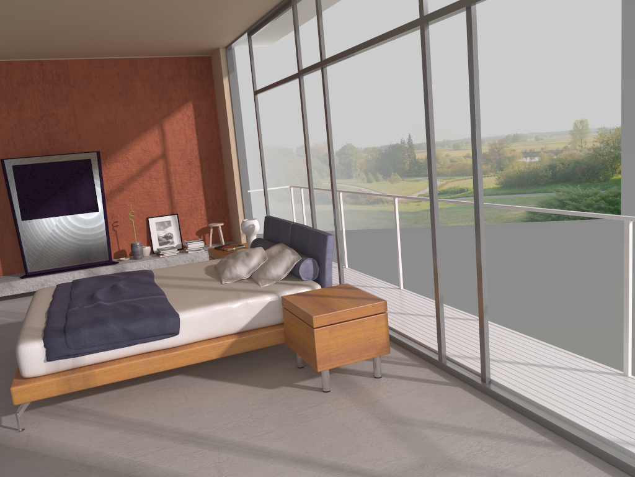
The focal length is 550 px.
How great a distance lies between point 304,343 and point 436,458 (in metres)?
1.26

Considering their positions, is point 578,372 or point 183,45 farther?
point 183,45

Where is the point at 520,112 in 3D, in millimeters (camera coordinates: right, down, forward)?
(8303, -5159, 22483)

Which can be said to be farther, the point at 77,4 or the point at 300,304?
the point at 77,4

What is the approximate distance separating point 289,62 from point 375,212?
776 cm

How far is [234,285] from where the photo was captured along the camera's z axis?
15.2 ft

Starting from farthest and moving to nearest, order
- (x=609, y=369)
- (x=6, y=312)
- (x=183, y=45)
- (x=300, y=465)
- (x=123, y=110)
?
(x=123, y=110), (x=183, y=45), (x=6, y=312), (x=609, y=369), (x=300, y=465)

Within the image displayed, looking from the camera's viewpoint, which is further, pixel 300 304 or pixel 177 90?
pixel 177 90

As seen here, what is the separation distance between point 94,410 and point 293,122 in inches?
883

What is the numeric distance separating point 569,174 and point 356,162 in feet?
29.0

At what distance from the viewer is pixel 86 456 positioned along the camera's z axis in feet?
10.6

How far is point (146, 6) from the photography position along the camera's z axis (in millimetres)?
5429

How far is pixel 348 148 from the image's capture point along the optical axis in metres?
24.8

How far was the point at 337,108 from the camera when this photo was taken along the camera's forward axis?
24574 millimetres

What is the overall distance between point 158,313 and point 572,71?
72.7 ft

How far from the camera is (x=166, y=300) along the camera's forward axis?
432cm

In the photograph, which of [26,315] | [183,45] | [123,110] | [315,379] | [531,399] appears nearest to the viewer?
[531,399]

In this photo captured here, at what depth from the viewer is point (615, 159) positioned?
21.8m

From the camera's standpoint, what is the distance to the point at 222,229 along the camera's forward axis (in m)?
8.79

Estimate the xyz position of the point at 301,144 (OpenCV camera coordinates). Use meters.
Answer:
(-0.73, -4.33, 25.34)

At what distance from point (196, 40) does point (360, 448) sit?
5903 millimetres

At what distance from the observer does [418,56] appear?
23.2 metres

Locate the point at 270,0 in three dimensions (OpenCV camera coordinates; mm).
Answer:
(-478, -2429, 5616)
